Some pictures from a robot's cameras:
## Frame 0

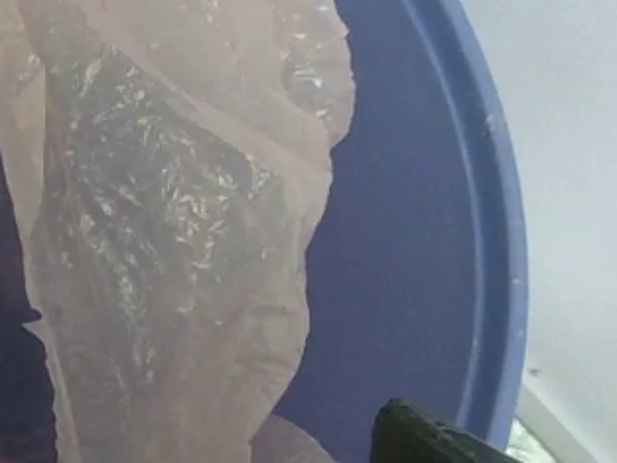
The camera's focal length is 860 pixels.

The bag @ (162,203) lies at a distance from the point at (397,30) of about 11.3 cm.
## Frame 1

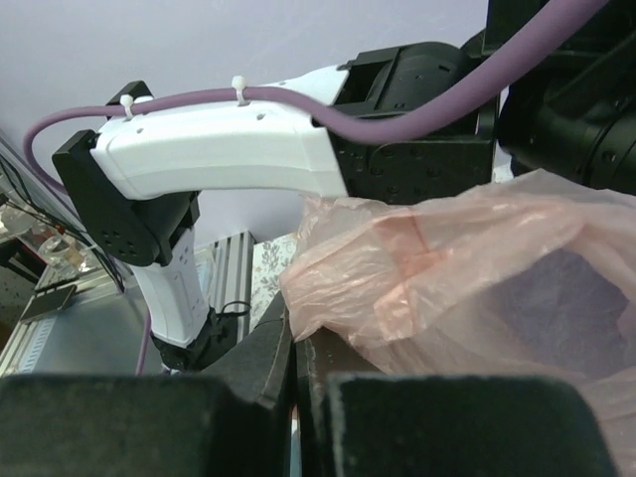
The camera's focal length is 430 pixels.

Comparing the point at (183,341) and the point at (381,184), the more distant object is the point at (183,341).
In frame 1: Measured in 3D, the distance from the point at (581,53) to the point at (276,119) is 13.9 cm.
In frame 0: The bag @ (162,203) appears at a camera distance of 13.8 cm.
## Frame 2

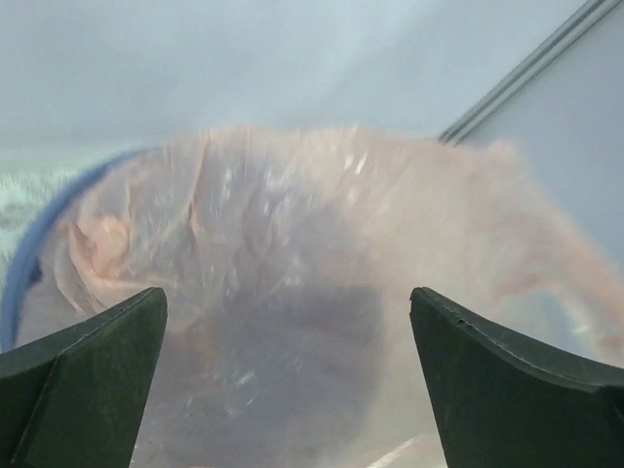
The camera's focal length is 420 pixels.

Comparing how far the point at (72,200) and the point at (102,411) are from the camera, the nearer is the point at (102,411).
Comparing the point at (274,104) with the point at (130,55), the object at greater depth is the point at (274,104).
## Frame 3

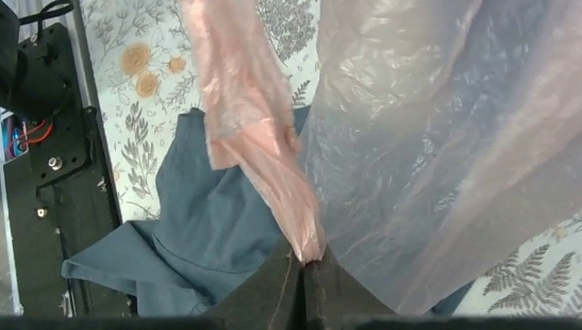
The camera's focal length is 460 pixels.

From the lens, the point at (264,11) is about 48.6 cm away.
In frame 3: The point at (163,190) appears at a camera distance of 41.4 cm.
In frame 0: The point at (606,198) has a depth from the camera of 48.0 cm.
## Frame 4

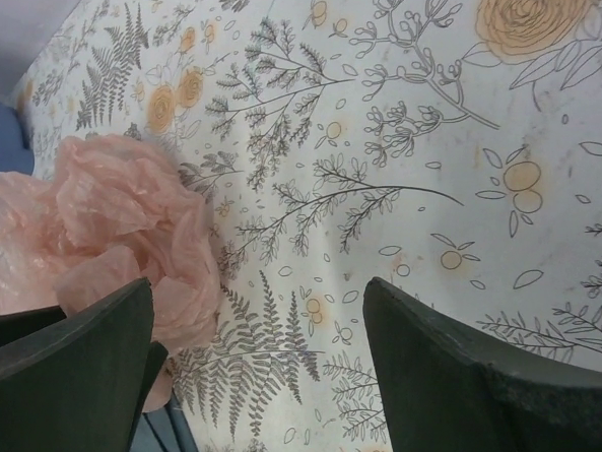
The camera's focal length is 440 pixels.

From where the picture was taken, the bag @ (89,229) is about 28.9 cm away.
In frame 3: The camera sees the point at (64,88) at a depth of 51.7 cm.
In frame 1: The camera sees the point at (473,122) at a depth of 19.7 cm.
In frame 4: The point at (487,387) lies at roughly 7.2 cm from the camera.
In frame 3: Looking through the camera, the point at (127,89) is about 50.9 cm away.
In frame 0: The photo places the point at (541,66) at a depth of 44.3 cm.
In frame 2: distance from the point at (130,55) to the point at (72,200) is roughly 26.9 cm
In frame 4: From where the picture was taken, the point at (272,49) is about 26.4 cm away.
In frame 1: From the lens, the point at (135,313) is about 82.4 cm away.
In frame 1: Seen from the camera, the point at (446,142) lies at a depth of 19.1 cm.
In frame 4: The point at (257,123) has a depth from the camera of 27.1 cm.
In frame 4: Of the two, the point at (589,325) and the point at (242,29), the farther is the point at (242,29).
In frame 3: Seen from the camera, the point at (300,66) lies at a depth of 45.2 cm.
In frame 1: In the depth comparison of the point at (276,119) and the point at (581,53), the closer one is the point at (581,53).
